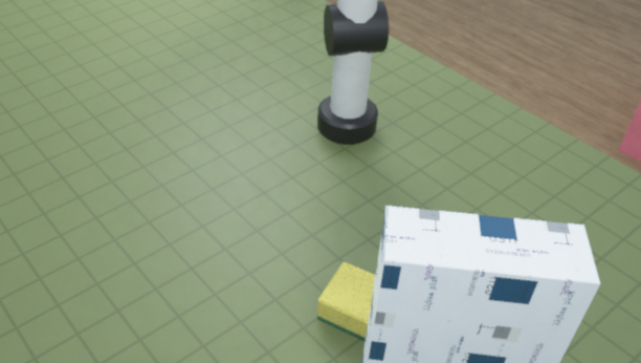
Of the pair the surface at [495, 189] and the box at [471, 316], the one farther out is the surface at [495, 189].
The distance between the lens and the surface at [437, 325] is 52.2 cm.
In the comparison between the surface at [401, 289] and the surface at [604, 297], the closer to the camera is the surface at [401, 289].
